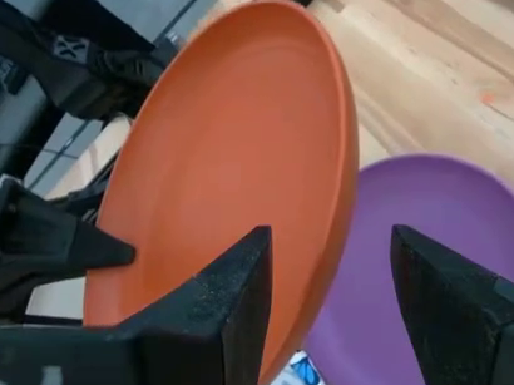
(1) How far ahead of the fingertips, in the direction they point, is the orange plate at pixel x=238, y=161? Tell me briefly.
Solution: About 0.100 metres.
(2) quick check: the orange plate left or right of the tool tip
Tell me briefly.
Solution: Left, I think.
